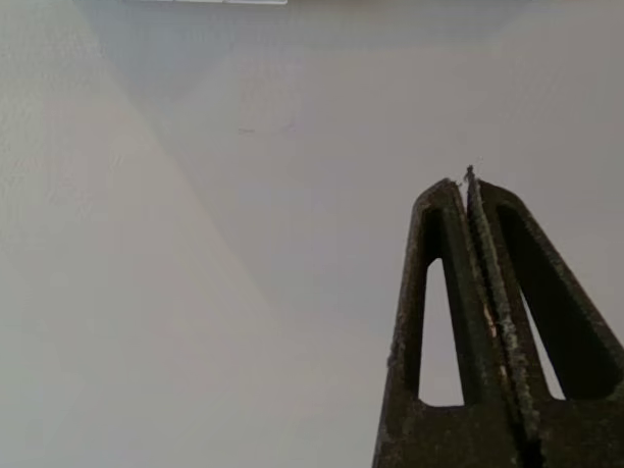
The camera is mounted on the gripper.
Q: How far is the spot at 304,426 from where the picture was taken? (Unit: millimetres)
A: 442 millimetres.
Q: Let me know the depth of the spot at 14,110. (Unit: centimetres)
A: 28.7 centimetres.
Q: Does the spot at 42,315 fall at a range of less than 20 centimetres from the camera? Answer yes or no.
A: No.
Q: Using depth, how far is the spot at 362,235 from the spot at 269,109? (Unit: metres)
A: 0.081 metres.
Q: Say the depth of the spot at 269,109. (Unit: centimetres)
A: 27.6 centimetres.
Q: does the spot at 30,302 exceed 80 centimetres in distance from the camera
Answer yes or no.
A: No.
